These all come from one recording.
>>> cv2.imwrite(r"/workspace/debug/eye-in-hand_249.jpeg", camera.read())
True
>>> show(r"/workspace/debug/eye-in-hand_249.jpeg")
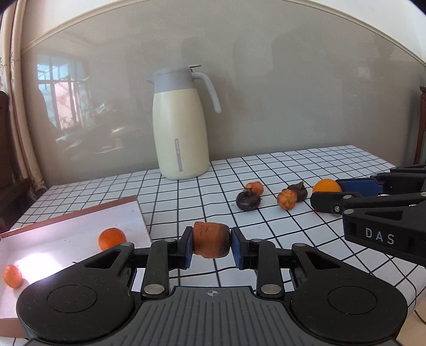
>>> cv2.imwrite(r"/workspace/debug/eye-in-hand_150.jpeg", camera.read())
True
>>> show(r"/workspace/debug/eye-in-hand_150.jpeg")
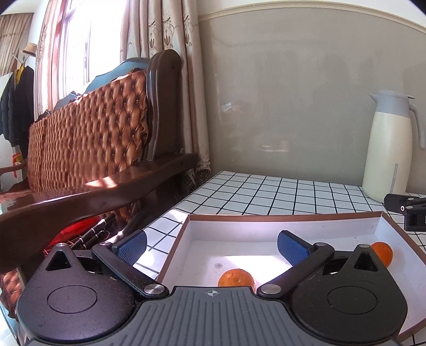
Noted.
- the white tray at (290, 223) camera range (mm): 272
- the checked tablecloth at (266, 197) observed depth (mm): 447
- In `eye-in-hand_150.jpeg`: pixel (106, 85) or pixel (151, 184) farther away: pixel (106, 85)
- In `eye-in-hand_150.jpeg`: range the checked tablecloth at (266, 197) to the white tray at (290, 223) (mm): 177
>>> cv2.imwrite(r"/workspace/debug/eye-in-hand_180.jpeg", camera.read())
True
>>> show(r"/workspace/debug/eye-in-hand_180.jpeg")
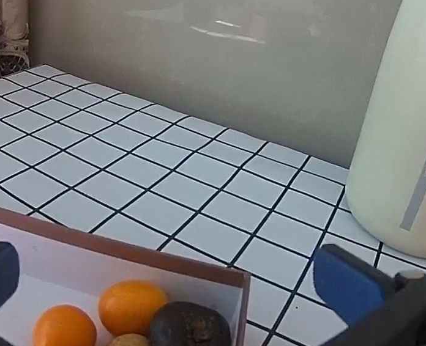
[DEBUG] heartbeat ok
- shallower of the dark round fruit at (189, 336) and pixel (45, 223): dark round fruit at (189, 336)
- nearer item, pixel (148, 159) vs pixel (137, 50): pixel (148, 159)
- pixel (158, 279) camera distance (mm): 243
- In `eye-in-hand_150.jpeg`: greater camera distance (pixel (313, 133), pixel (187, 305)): pixel (313, 133)
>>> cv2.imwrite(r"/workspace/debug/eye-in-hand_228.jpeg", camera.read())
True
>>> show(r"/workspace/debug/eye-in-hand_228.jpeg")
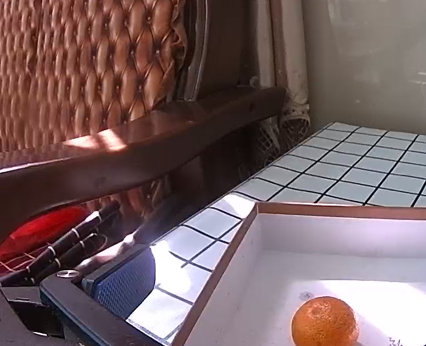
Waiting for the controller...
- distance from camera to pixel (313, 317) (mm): 224
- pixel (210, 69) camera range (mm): 586
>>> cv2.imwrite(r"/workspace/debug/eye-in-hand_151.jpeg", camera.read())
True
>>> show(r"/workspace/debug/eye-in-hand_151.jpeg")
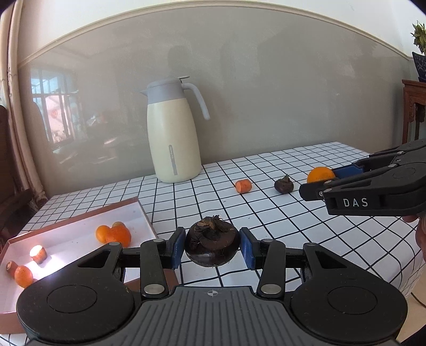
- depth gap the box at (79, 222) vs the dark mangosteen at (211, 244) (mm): 186
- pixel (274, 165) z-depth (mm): 560
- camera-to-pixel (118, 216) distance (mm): 360
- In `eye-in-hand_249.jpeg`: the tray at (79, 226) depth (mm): 297
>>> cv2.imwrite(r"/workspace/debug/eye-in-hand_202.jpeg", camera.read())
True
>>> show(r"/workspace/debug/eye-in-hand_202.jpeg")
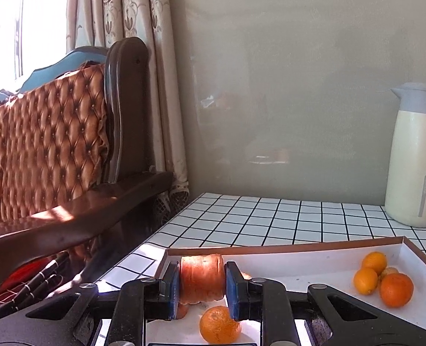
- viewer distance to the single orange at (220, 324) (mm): 221
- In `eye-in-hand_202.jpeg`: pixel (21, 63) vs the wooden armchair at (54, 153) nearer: wooden armchair at (54, 153)
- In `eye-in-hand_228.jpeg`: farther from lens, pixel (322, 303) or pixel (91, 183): pixel (91, 183)
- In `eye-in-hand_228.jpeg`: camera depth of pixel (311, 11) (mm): 639
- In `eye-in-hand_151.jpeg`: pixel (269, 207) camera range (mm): 365
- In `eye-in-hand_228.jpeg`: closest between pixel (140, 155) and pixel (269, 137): pixel (140, 155)
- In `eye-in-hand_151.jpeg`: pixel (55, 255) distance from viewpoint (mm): 272
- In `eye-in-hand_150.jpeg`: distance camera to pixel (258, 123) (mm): 577
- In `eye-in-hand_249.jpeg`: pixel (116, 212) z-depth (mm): 325
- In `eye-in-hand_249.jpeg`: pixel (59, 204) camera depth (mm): 415
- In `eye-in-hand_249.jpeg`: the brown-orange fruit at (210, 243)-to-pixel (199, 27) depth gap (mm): 315
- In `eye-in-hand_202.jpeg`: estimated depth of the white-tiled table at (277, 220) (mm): 511
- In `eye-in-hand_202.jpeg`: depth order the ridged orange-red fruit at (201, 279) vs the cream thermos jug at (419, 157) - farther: cream thermos jug
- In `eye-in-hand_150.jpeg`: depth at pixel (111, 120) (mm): 559
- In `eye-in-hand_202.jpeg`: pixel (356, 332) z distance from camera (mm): 58
